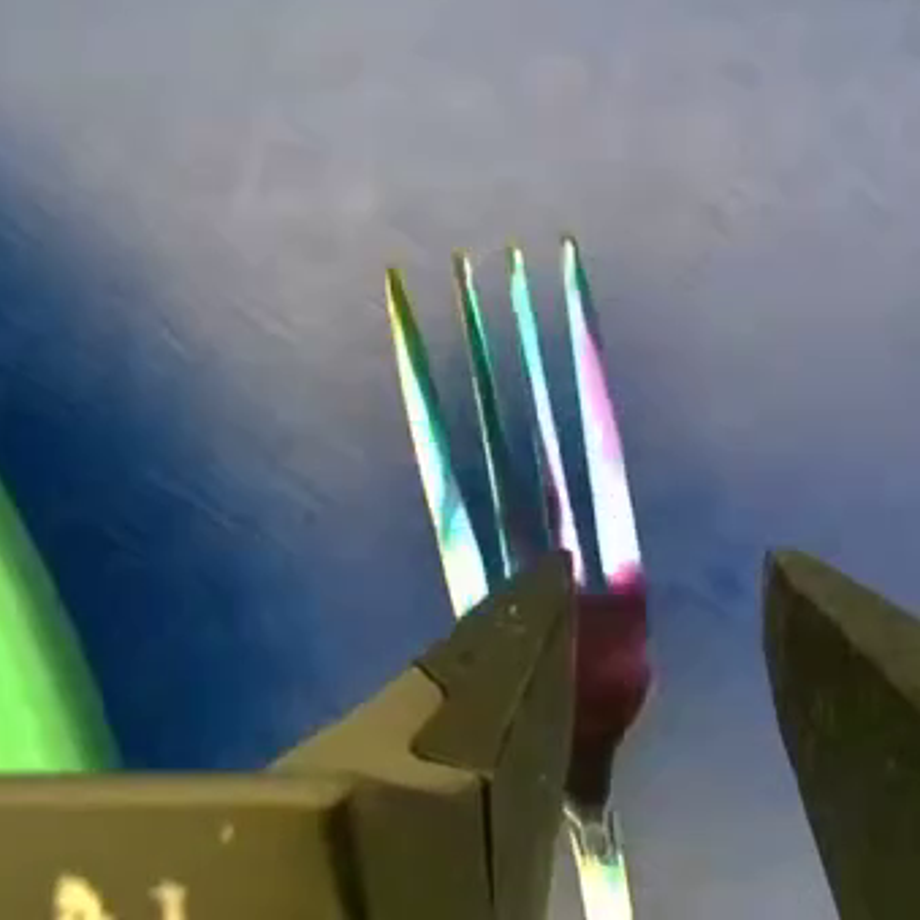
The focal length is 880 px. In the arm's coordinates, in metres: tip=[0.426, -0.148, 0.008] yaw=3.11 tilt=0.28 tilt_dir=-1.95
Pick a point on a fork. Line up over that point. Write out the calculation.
Fork: at (530, 527)
Spot straight below the gripper: (648, 563)
Offset right in the image: about -0.016 m
Offset up in the image: about 0.005 m
Image right, in the arm's axes = (cos(yaw), sin(yaw)) = (cos(3.11), sin(3.11)) = (-1.000, 0.032)
Image up, in the arm's axes = (-sin(yaw), cos(yaw)) = (-0.032, -1.000)
Move = offset right * image right + offset up * image up = -0.016 * (-1.000, 0.032) + 0.005 * (-0.032, -1.000) = (0.016, -0.006) m
Goal = tip + move = (0.426, -0.148) + (0.016, -0.006) = (0.442, -0.154) m
Length of the move = sqrt(0.016^2 + (-0.006)^2) = 0.017 m
Lined up already (within 0.02 m)? 0.017 < 0.02, so yes
